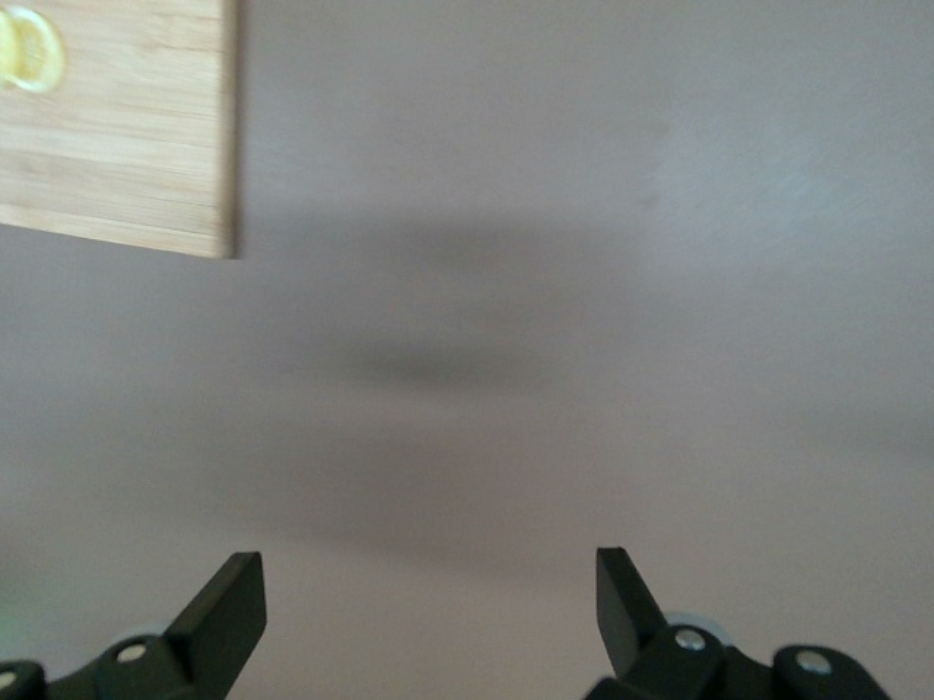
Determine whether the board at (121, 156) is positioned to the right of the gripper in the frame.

no

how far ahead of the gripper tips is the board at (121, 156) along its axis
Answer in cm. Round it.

30 cm

